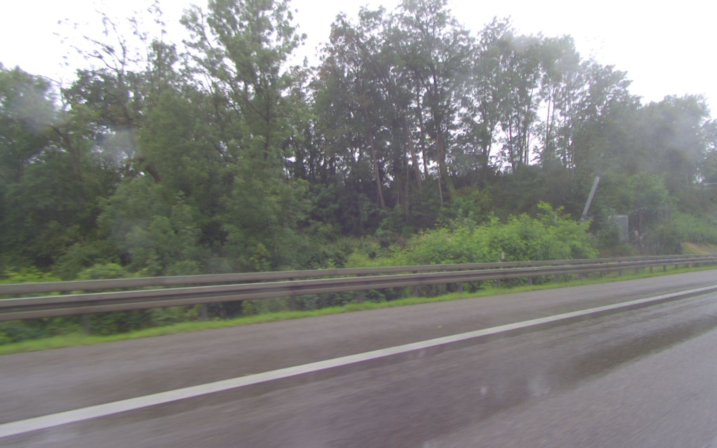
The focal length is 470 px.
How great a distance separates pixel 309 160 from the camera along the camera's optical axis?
56.6 m

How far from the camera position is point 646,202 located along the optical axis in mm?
39318

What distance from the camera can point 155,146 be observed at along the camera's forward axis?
2380 cm

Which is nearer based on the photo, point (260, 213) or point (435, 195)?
point (260, 213)

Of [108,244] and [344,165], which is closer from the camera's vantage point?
[108,244]

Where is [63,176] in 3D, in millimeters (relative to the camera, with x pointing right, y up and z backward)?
(-24426, 3751, -39082)

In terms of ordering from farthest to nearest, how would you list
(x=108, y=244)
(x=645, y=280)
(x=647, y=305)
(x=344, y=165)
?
(x=344, y=165) > (x=108, y=244) > (x=645, y=280) > (x=647, y=305)

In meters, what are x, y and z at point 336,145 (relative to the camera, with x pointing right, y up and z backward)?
(-2.31, 7.84, -49.33)

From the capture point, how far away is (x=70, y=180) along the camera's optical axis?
131 ft

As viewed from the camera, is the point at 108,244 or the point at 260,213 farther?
the point at 108,244

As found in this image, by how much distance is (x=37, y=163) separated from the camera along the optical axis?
39873mm

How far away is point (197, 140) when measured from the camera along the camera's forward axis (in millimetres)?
24699

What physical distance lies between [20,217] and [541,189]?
45832mm

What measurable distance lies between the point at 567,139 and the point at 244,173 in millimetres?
36393

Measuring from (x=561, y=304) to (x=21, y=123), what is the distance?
42551 millimetres

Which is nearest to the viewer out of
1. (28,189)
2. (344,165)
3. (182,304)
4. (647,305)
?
(182,304)

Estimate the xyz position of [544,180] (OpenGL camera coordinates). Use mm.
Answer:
(18975, 4260, -47855)

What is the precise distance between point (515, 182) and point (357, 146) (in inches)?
770

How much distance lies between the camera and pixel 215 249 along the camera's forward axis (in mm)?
24537

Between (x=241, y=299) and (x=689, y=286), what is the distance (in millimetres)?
15393

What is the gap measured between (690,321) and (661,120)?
58183 mm

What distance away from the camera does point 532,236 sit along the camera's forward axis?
22.8m

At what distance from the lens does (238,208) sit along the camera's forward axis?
21351mm
